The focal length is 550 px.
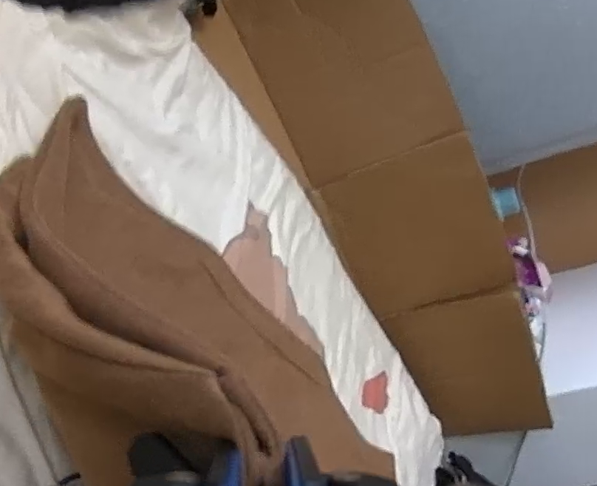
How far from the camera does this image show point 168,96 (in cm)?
41.9

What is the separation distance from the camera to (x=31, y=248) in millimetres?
229

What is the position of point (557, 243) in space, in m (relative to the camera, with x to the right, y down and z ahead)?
(0.458, -0.011, 0.900)

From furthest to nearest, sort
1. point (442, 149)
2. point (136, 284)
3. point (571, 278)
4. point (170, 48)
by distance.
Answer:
1. point (571, 278)
2. point (442, 149)
3. point (170, 48)
4. point (136, 284)

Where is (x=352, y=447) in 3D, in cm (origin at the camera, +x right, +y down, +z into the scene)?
(5.4, 19.5, 50.4)

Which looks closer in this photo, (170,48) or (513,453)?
(170,48)

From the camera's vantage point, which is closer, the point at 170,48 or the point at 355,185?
the point at 170,48

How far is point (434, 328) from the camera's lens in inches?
27.20

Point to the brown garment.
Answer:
(148, 319)

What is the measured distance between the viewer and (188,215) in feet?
1.324

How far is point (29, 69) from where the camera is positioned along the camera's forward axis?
320 millimetres

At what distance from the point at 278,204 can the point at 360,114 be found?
18.1cm

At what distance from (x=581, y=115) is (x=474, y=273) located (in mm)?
253

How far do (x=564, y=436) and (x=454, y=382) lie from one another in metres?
0.180

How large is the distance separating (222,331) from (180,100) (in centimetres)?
19.0

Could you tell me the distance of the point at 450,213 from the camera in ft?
2.204

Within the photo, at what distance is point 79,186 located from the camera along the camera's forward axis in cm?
31.9

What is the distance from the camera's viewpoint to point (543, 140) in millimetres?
651
